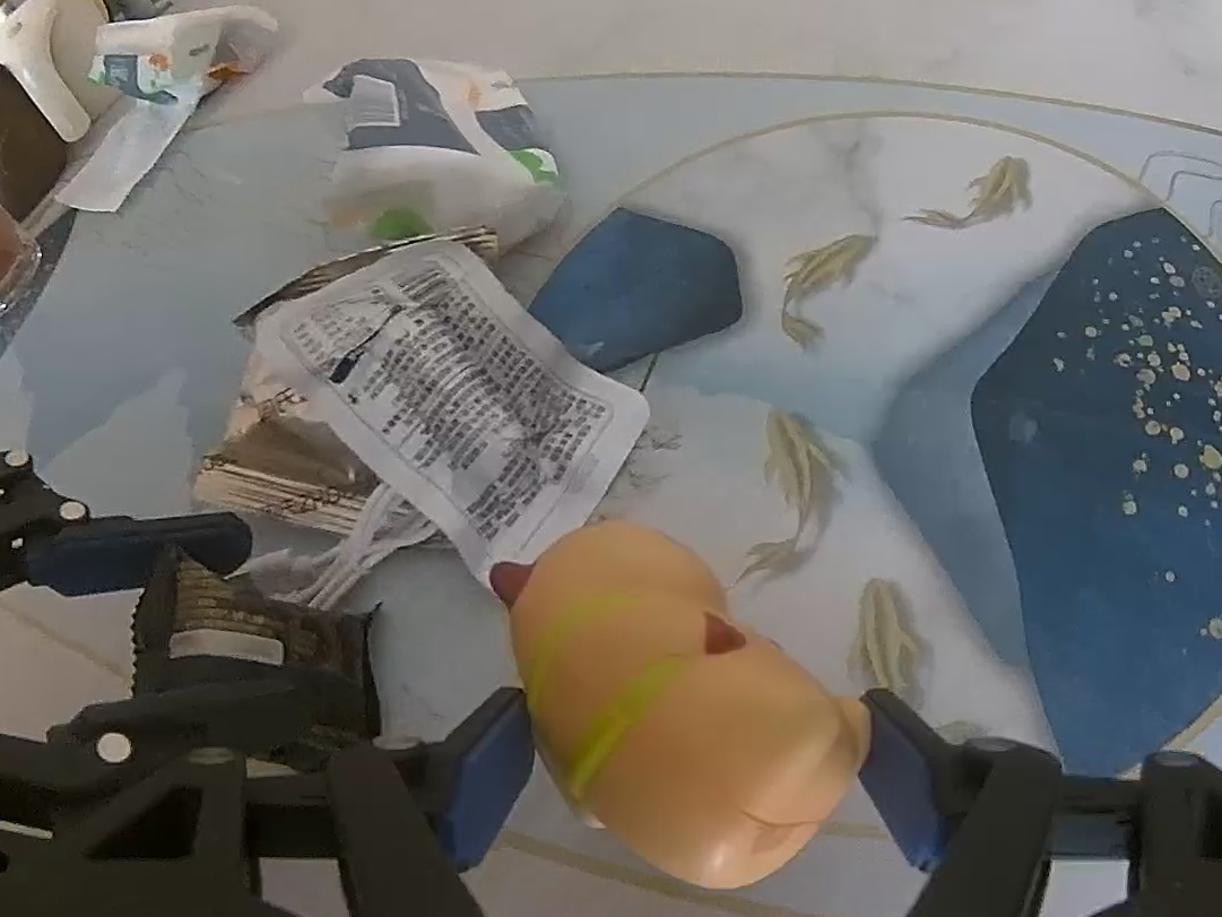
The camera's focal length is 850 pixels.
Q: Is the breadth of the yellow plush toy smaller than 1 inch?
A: No
